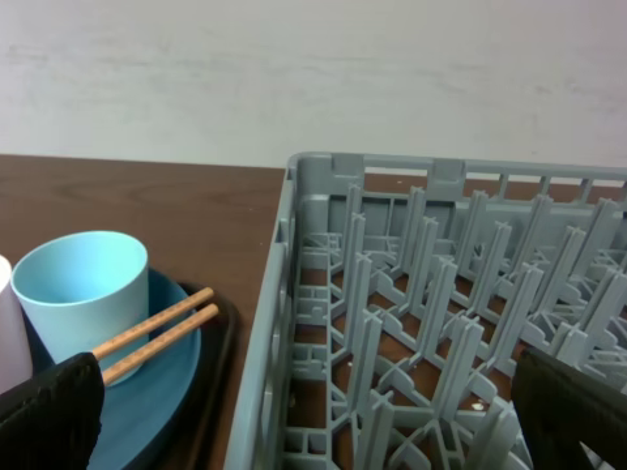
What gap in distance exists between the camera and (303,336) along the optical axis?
322mm

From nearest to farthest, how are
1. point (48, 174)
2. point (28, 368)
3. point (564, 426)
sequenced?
point (564, 426), point (28, 368), point (48, 174)

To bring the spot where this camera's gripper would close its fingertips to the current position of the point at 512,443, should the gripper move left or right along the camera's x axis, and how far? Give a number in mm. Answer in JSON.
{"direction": "right", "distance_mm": 89}

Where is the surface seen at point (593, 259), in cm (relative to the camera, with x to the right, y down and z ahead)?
(25.4, 2.2, 39.2)

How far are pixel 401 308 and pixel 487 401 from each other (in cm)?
9.3

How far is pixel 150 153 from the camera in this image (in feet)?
2.00

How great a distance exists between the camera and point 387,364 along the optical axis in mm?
289

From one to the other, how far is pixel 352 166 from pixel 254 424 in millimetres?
290

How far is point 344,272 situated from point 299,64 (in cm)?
29.6

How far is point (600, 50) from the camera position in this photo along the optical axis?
0.52 metres

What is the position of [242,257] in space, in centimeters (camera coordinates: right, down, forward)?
(-7.1, 2.3, 42.0)

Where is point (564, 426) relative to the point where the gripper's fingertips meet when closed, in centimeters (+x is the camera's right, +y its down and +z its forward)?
(5.1, 0.2, -1.4)

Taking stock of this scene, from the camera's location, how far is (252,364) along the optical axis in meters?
0.18

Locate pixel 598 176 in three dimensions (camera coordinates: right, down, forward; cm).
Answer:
(26.3, -5.4, 39.9)

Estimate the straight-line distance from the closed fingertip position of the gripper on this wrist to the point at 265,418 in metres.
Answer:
0.09

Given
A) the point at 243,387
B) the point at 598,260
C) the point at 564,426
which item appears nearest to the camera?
the point at 564,426

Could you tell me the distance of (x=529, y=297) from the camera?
10.86 inches

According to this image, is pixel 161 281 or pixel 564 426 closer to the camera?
pixel 564 426

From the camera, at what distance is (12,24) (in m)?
0.52

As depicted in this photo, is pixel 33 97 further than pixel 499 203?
Yes

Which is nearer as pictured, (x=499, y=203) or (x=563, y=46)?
(x=499, y=203)

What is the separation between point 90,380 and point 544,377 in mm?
94

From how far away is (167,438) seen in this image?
0.22 metres

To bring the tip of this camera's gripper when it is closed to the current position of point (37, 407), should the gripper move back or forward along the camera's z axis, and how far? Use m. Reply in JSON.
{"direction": "back", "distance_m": 0.024}

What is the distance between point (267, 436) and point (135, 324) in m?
0.12

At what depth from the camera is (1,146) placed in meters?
0.61

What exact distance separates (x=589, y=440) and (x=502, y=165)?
0.36 meters
